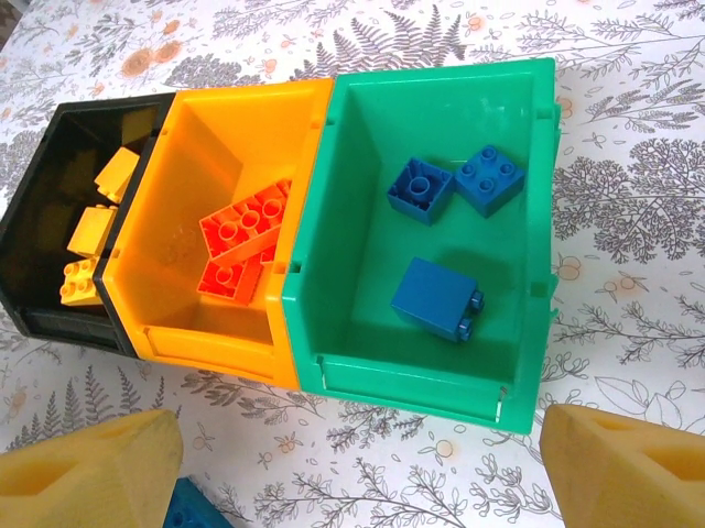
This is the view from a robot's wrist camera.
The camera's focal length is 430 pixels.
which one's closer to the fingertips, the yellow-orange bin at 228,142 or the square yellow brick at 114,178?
the yellow-orange bin
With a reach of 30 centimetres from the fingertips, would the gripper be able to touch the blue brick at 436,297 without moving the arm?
yes
